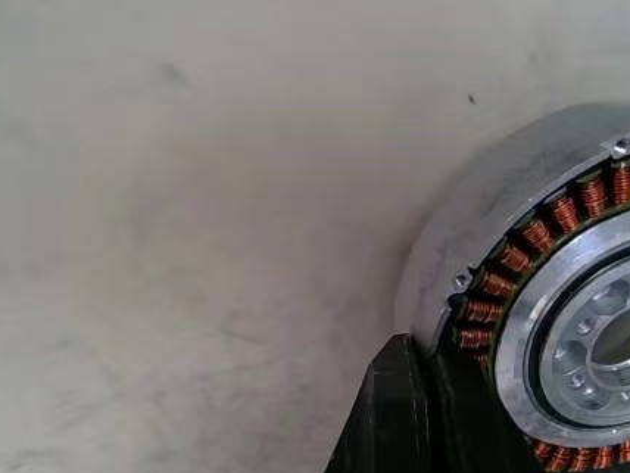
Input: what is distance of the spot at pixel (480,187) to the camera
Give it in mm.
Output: 100 millimetres
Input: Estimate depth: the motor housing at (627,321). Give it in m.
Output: 0.104 metres
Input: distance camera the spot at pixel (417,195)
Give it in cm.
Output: 12.0 centimetres
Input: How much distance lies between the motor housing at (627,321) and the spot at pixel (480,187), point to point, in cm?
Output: 3.9 centimetres
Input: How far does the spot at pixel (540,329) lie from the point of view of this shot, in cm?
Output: 9.6 centimetres
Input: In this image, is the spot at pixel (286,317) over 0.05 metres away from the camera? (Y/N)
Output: Y
